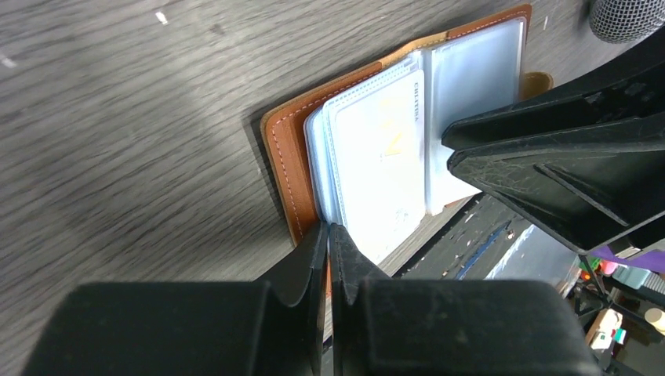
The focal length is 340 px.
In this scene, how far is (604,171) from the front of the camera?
147mm

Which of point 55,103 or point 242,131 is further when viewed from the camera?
point 242,131

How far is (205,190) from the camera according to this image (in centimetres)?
11.3

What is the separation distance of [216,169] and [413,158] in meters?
0.097

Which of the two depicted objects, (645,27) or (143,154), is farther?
(645,27)

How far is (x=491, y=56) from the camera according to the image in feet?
0.551

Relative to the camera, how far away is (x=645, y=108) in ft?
0.510

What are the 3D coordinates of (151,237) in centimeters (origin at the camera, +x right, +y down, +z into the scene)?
(-5.7, 1.5, 10.6)

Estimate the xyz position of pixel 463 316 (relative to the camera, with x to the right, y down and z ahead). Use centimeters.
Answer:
(1.2, 1.2, 3.2)

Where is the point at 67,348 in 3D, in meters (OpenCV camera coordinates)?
(-0.024, 0.014, 0.030)

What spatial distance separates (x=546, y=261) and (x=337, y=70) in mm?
498

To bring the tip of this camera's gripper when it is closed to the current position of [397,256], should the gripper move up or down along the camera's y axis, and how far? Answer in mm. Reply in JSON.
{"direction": "down", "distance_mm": 23}

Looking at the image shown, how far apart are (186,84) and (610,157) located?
16.5 cm

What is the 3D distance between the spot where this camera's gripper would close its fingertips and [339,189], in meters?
0.022

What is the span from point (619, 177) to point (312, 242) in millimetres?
140

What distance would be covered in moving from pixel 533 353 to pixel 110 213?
105 mm

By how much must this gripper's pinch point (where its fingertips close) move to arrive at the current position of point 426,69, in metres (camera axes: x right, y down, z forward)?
(0.046, -0.072, 0.003)

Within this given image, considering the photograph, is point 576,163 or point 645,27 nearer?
point 576,163

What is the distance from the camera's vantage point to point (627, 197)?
152 millimetres

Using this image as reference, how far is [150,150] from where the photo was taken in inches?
3.84

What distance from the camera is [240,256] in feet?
0.432

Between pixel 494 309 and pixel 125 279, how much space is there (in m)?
0.110

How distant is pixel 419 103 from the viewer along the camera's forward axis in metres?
0.156

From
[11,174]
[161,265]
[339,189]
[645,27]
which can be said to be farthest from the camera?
[645,27]

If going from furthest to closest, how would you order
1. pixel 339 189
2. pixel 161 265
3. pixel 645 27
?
pixel 645 27, pixel 339 189, pixel 161 265

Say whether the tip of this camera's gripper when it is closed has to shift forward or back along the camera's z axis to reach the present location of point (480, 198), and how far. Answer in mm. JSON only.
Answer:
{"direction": "forward", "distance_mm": 116}

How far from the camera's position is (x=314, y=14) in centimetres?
11.7
